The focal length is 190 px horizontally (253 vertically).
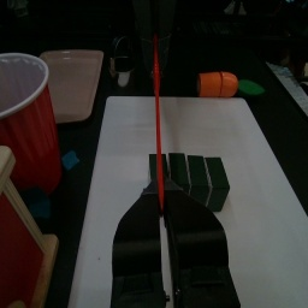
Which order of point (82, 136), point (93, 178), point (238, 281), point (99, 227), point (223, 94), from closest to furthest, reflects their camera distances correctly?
point (238, 281)
point (99, 227)
point (93, 178)
point (82, 136)
point (223, 94)

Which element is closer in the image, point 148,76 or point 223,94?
point 223,94

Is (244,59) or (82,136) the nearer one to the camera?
(82,136)

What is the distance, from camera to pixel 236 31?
529 millimetres

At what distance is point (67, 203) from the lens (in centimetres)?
21.5

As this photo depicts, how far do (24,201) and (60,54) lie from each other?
300 millimetres

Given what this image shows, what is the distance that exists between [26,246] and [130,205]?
0.333 feet

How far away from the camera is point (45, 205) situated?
21.2cm

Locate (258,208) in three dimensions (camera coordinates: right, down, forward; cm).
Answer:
(12.1, 4.8, 21.6)

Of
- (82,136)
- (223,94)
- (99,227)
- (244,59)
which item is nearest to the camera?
(99,227)

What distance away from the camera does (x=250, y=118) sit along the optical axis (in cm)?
31.2

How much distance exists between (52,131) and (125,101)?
0.498 feet

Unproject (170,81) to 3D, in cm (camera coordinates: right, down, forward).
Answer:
(3.0, -11.1, 37.5)

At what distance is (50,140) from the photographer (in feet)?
0.638

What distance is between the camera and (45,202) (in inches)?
8.42

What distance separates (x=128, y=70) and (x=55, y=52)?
0.196 metres

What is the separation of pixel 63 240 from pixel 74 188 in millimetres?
52

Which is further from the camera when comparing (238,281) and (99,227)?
(99,227)

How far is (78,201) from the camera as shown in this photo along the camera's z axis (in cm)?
21.7

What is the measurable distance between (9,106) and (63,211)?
0.109 meters

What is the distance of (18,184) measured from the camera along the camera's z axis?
0.185 metres

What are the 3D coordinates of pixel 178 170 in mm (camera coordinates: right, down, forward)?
(25, 12, 196)

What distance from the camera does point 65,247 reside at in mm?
185
